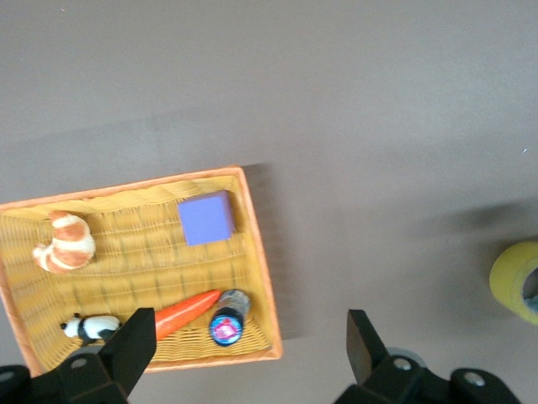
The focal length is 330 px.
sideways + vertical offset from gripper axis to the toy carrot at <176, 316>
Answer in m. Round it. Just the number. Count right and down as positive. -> (-0.14, 0.14)
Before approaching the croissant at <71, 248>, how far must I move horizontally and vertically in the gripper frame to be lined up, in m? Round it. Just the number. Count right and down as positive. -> (-0.28, 0.03)
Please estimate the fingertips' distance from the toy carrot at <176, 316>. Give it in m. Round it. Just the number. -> 0.38
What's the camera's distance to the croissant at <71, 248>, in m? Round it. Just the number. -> 0.48
